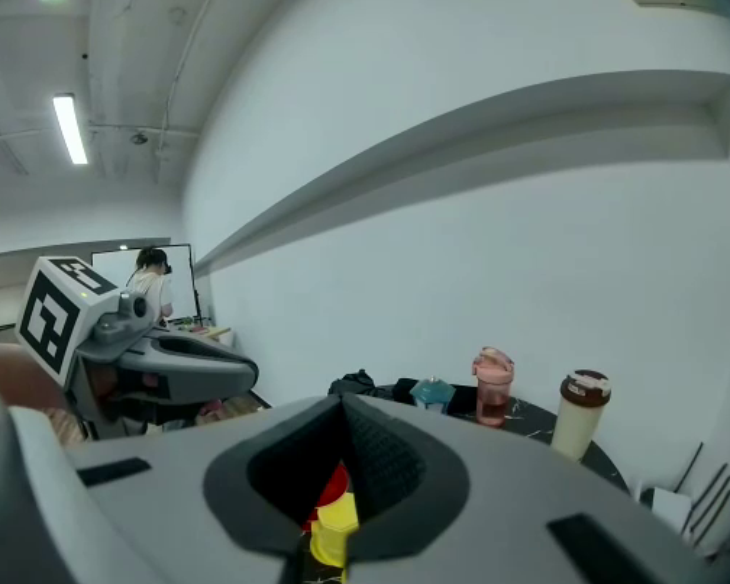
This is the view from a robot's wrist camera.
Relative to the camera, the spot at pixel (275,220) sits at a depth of 1.21 metres.
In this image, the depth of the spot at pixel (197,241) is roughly 2.03 metres.
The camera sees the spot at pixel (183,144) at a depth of 1.98 metres.
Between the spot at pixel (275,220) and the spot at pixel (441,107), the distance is 1.06 metres.
